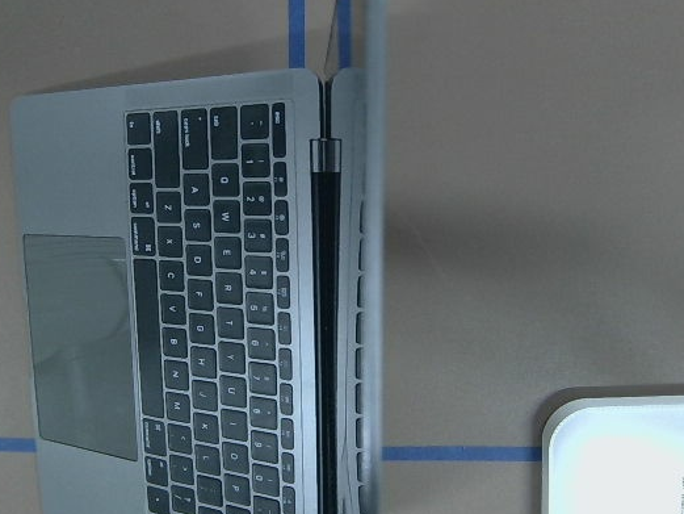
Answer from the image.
Can you tell how far the point at x=485, y=452 is from the camera, in cm? A rough figure will do. Say it as you would aloud. Forty centimetres
Can you measure the point at x=99, y=300 to the point at x=230, y=161, in cm? A rough figure will do. Say it as you would aloud. Twelve centimetres
How far from the camera would you say the point at x=654, y=225 is, in cm? A rough figure will do. Say it as you would aloud. Thirty-eight centimetres
